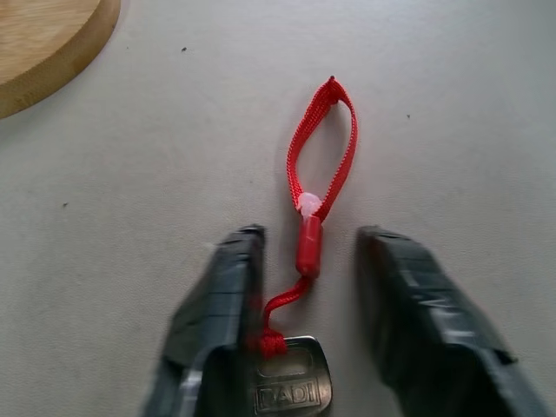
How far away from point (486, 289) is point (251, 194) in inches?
2.89

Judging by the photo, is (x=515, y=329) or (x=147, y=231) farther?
(x=147, y=231)

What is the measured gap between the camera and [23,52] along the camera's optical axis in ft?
0.431

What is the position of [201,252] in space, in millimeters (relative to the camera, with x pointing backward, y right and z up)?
(-104, -22, -13)

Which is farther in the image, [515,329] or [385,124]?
[385,124]

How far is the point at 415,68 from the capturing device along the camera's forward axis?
0.130 m

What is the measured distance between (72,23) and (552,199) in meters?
0.185

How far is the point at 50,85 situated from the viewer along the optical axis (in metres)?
0.137

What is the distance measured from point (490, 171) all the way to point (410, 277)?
0.064 metres

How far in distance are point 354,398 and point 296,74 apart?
0.110m

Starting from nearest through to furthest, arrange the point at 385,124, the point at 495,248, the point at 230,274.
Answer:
the point at 230,274, the point at 495,248, the point at 385,124

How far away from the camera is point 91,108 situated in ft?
0.438

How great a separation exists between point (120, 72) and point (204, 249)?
0.291 ft

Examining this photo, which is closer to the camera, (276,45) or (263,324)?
(263,324)

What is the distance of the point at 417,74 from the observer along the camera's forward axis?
0.421 ft

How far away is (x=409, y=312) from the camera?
6.5 cm

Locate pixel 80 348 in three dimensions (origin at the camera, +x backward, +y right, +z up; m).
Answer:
(-0.094, -0.053, -0.039)

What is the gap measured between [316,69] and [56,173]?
4.07 inches

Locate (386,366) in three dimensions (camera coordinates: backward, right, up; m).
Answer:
(-0.077, 0.026, -0.036)

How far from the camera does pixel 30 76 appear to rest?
13.0cm

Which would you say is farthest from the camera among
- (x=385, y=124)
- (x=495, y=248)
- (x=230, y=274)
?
(x=385, y=124)

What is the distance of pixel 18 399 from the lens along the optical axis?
8.9 centimetres

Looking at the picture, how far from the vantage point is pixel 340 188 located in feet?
0.354
